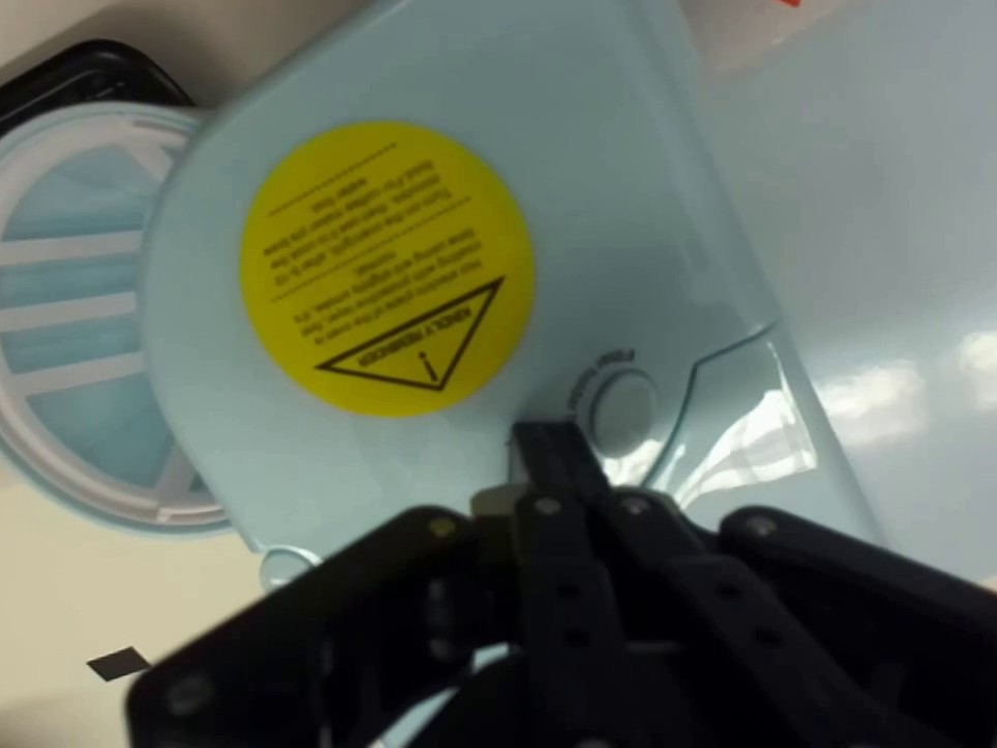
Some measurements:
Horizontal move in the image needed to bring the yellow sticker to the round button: right.
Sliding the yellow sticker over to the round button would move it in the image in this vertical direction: down.
